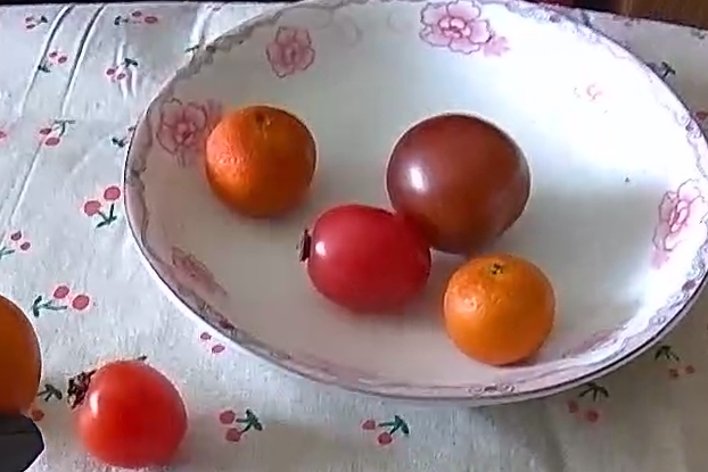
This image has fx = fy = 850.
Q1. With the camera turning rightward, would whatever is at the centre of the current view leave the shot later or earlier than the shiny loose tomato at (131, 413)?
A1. Later.

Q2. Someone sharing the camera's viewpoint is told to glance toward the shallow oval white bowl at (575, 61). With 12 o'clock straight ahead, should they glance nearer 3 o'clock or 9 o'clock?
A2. 3 o'clock.

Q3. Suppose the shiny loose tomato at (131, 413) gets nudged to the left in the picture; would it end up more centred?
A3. No.

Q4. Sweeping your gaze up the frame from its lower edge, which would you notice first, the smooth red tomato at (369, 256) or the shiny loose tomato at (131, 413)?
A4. The shiny loose tomato.

